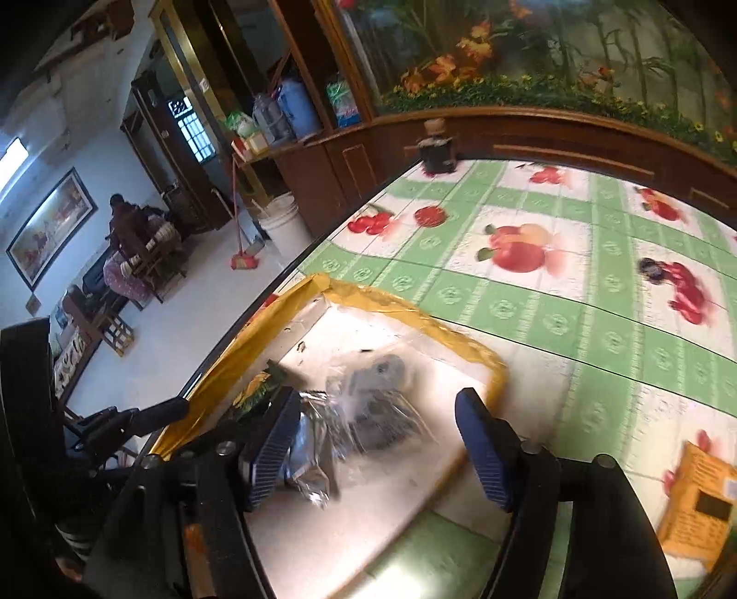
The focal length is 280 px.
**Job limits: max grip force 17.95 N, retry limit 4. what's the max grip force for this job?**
The max grip force is 17.95 N.

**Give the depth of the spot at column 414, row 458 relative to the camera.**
I'd say 0.17 metres.

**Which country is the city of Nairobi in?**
Nairobi is in Kenya.

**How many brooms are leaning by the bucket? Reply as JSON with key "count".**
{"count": 1}

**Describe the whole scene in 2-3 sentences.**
The gripper is over an open box with yellow tape along its rim, sitting on a green and white checked table cover printed with fruit. Behind the table is a wooden cabinet with a panel of plants and flowers. Off to the left, the room has a broom, a white bucket, wooden chairs, a seated person and a framed picture on the wall.

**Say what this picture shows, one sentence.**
A two-fingered gripper is held over a tape-edged open box with plastic-wrapped items in it, on a table inside a home.

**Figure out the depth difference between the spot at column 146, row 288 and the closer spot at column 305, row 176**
Roughly 1.01 metres.

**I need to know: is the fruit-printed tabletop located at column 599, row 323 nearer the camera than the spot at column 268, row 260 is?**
Yes.

